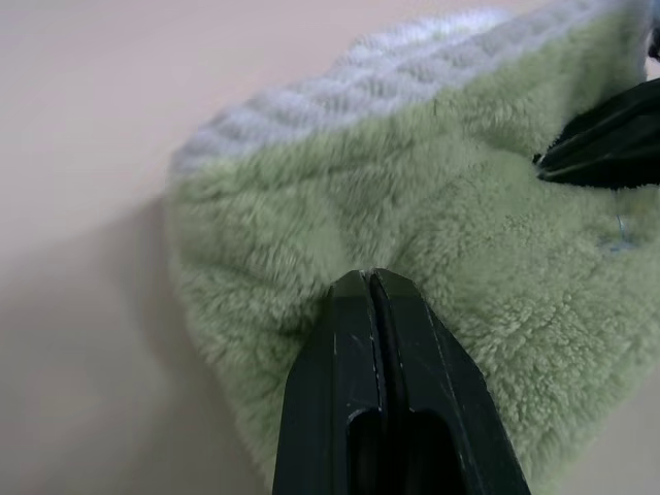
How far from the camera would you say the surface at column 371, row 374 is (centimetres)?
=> It's 6.3 cm away.
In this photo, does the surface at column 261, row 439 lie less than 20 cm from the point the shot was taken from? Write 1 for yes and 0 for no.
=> 1
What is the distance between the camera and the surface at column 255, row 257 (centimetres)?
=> Looks like 8.4 cm.
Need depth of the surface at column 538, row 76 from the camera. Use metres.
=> The surface at column 538, row 76 sits about 0.112 m away.
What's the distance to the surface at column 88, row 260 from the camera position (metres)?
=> It's about 0.110 m away.
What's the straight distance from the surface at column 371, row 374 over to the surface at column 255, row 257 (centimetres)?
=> Close to 3.5 cm.
